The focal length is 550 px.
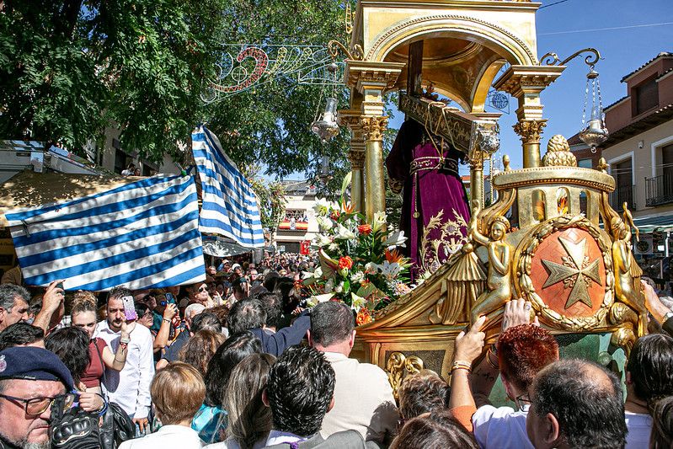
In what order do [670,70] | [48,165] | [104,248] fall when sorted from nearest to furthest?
1. [104,248]
2. [48,165]
3. [670,70]

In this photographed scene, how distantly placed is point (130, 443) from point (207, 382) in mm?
727

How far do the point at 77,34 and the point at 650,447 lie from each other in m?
11.0

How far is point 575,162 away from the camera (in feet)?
12.5

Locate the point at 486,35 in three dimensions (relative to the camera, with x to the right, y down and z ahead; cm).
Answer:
(155, -195, 564)

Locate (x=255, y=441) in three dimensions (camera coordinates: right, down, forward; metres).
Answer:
(-0.39, 1.04, 2.63)

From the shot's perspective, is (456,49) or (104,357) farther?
(456,49)

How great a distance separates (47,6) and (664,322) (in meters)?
9.71

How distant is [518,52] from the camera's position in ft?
18.8

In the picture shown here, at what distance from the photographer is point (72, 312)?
193 inches

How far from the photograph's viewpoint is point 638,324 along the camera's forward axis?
3.68 meters

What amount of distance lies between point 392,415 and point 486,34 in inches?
164

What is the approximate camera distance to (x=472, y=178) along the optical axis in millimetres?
7020

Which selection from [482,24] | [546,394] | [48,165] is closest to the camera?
[546,394]

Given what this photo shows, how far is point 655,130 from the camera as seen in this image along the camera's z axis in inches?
886

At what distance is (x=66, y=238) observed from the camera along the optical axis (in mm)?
6629

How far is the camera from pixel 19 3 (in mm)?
8188

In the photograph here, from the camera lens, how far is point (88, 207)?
271 inches

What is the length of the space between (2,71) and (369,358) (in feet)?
24.3

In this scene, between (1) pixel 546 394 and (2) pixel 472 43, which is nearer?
(1) pixel 546 394

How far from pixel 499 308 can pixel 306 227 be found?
196 ft

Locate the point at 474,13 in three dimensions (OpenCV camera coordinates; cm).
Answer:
(143, -219, 567)
